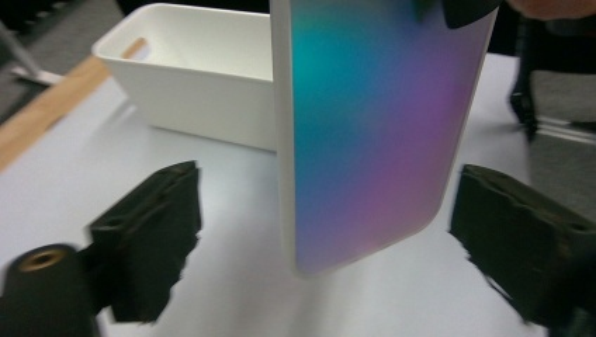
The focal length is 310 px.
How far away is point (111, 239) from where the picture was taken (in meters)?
0.06

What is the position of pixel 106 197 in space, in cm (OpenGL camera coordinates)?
(-18.3, -2.7, -28.9)

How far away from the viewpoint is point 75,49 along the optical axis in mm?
1635

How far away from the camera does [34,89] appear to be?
1.45 meters

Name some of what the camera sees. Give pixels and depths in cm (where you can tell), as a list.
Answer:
- white bin [190,72]: 24.7 cm
- case [368,134]

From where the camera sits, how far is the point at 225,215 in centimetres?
27.1

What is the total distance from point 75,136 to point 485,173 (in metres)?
0.40

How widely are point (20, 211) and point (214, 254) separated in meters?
0.20

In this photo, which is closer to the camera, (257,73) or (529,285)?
(529,285)

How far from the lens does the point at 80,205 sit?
11.23 inches

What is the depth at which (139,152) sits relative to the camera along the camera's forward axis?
12.63 inches

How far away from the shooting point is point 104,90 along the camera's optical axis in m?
0.39

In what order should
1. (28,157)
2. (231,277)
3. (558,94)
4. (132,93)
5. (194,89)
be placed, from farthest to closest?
(558,94) > (28,157) > (132,93) > (194,89) > (231,277)

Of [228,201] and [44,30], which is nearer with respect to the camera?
[228,201]

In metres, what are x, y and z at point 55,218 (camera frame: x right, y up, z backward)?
(-0.223, -0.045, -0.279)

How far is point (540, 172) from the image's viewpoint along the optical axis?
979 millimetres

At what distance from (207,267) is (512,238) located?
0.734 ft

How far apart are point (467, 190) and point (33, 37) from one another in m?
2.38
